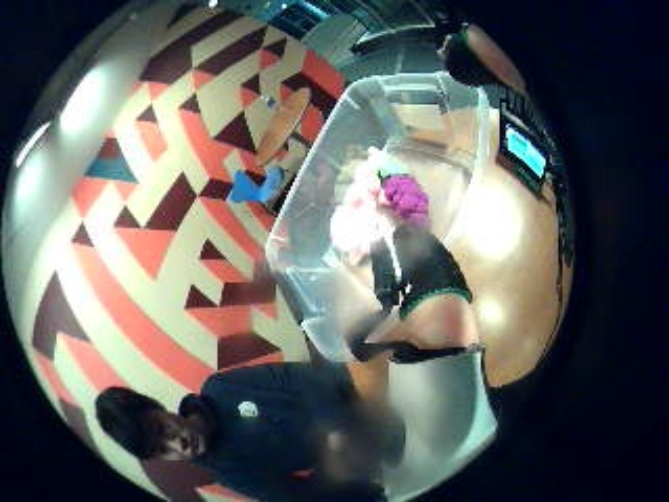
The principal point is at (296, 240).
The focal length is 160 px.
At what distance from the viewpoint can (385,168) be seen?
333mm
